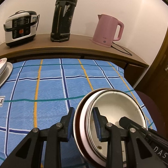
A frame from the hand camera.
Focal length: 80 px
The z-distance from the camera to the black thermos at pixel column 61, row 22 is 29.0cm.
The z-distance from the camera to the pink kettle at pixel column 106, row 31 is 41.4cm.
The 3D distance between the wooden shelf at pixel column 69, row 48 and the black thermos at pixel column 61, row 22 comes to 15.2cm.
The 3D distance between the pink kettle at pixel column 106, row 31 and the spot at column 83, row 87 comes to 42.2cm.
From where the picture was taken, the wooden shelf at pixel column 69, row 48 is about 33.1cm away.
The z-distance from the camera to the blue plaid cloth at pixel column 51, row 90 is 20.0cm.
